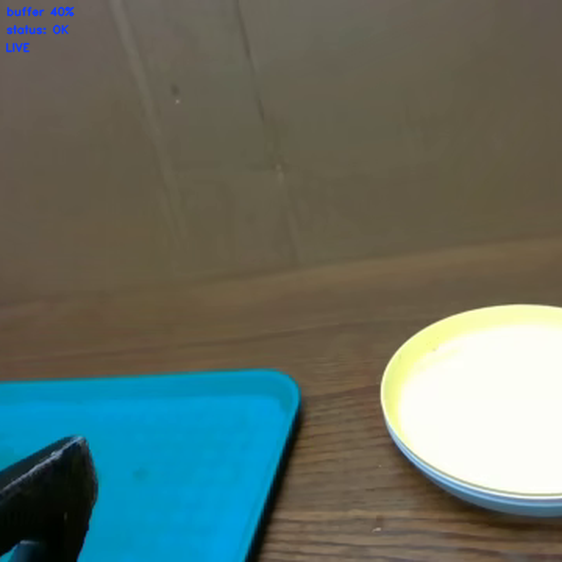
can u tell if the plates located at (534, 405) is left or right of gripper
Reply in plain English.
Right!
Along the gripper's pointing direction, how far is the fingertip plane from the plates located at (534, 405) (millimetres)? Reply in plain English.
I'd say 208 mm.
